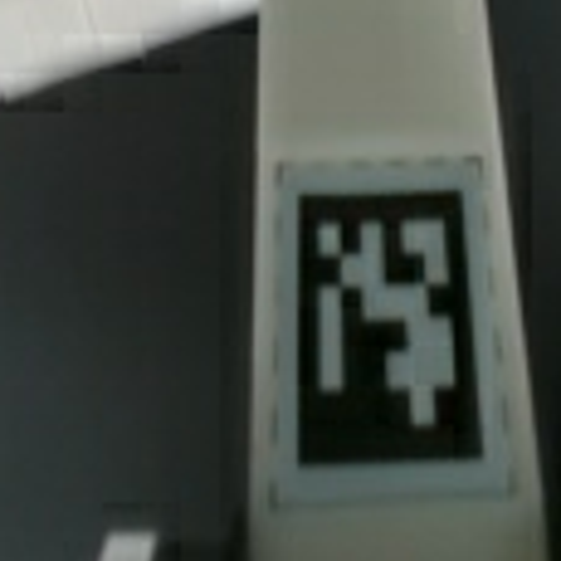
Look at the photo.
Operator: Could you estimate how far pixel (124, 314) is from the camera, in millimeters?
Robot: 360
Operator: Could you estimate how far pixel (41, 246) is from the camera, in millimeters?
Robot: 345
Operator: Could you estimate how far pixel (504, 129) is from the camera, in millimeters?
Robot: 316
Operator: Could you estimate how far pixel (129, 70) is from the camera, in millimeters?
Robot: 308
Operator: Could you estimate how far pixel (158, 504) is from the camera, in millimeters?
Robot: 414
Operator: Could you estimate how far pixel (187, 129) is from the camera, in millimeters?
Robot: 318
